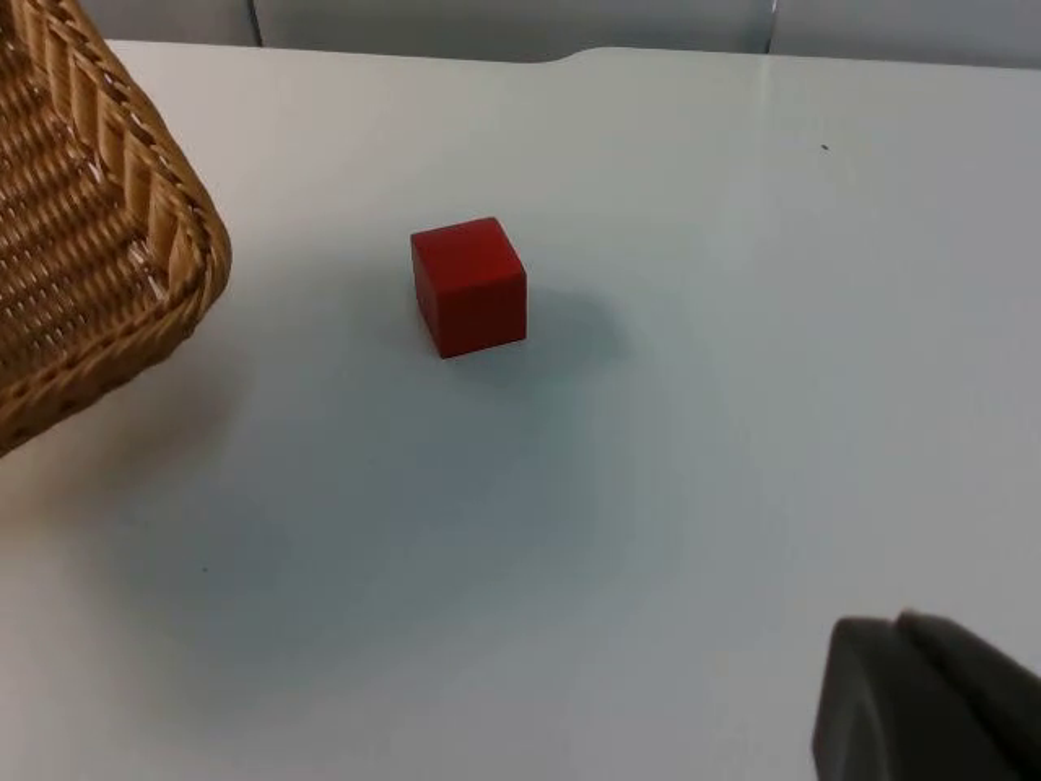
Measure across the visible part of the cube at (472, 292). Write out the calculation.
True size ≈ 6.9 cm
Edges: (458, 223), (484, 349)
Size in the image = √((484 − 458)² + (349 − 223)²) = 129 px
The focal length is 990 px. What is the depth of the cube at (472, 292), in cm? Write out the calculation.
Depth = focal length × true size ÷ size in the image = 990 × 6.9 ÷ 129 = 53.0 cm
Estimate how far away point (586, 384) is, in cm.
52.3
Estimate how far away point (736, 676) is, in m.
0.412
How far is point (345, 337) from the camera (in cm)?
54.8
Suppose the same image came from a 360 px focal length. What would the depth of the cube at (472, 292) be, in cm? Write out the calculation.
Depth = focal length × true size ÷ size in the image = 360 × 6.9 ÷ 129 = 19.3 cm
